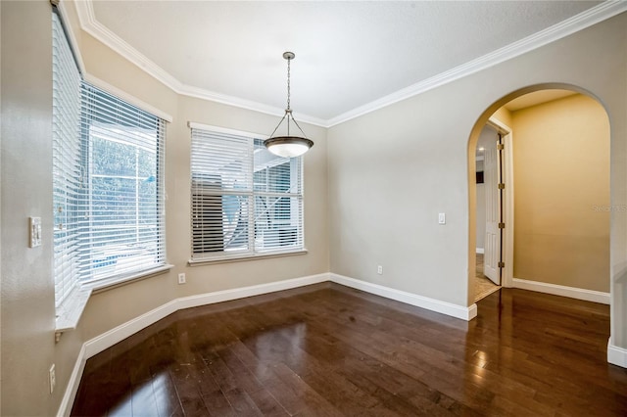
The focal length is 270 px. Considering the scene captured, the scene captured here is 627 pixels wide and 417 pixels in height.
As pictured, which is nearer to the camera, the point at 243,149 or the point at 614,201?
the point at 614,201

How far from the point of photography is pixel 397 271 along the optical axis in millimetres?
3807

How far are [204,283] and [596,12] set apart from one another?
15.7ft

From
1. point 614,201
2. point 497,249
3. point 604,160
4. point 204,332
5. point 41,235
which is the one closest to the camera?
point 41,235

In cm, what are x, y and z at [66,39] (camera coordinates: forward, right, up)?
(186, -168, 115)

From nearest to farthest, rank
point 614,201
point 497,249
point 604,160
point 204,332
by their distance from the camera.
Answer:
1. point 614,201
2. point 204,332
3. point 604,160
4. point 497,249

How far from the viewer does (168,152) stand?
3.29 m

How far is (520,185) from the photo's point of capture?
14.4ft

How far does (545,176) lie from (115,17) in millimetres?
5575

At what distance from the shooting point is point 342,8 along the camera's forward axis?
2.17m

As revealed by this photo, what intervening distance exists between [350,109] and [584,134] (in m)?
3.25

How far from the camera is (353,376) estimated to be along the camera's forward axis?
208 centimetres

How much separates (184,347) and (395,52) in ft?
11.6

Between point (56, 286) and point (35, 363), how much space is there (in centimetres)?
60

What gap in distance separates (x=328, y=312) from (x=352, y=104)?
2992mm

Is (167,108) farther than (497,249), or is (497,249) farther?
(497,249)

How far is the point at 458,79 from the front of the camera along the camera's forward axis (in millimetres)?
3158

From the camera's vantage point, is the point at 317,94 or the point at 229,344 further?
the point at 317,94

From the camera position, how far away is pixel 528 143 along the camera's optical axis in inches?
169

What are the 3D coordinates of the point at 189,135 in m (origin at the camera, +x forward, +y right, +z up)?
(3.53, -1.60, 0.94)

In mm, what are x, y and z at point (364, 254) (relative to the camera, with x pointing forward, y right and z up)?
(4262, 804, -728)

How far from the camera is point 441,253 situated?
131 inches

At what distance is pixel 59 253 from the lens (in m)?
1.77
